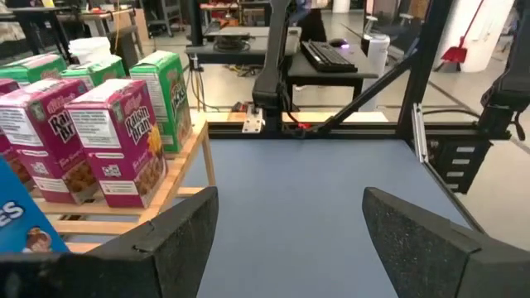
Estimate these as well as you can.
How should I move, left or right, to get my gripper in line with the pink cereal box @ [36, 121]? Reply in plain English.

Easy: left.

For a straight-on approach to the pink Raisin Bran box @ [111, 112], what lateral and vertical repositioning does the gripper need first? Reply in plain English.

Roughly 14.4 centimetres left and 0.9 centimetres up.

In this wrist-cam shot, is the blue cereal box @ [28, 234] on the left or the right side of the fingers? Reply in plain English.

Confirmed: left.

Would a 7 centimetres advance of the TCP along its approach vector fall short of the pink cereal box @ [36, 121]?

Yes

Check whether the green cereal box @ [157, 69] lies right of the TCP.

No

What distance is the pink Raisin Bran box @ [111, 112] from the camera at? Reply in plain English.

The pink Raisin Bran box @ [111, 112] sits about 22.9 centimetres away.

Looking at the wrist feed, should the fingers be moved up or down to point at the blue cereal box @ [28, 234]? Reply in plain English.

Looks like down.

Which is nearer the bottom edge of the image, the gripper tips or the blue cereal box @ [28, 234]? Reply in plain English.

The blue cereal box @ [28, 234] is nearer the bottom of the image than the gripper tips.

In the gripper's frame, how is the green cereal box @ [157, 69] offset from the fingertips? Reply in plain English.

The hand-frame displacement from the fingertips to the green cereal box @ [157, 69] is 14.2 centimetres left, 3.8 centimetres up and 23.7 centimetres forward.

